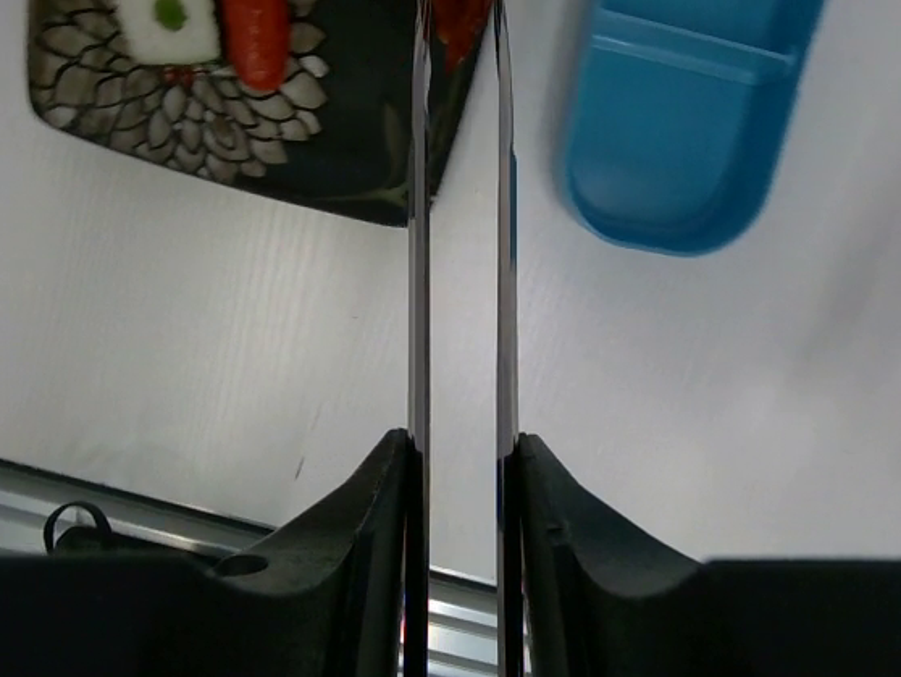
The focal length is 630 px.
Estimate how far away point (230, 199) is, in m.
0.33
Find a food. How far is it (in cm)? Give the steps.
Location: (168, 13)
Edge pixels: (120, 19), (215, 19)
Apparent size = 215 - 120 = 95 px
Real size: about 4.0 cm
Distance = focal length * real size / apparent size = 630 * 4.0 / 95 = 26.5 cm
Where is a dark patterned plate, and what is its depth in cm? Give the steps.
Location: (322, 142)
Edge pixels: (29, 85), (410, 100)
Apparent size = sqrt((410 - 29)^2 + (100 - 85)^2) = 381 px
Real size: about 16.9 cm
Distance = focal length * real size / apparent size = 630 * 16.9 / 381 = 27.9 cm
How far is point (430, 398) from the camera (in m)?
0.36
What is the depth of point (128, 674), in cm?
3.0
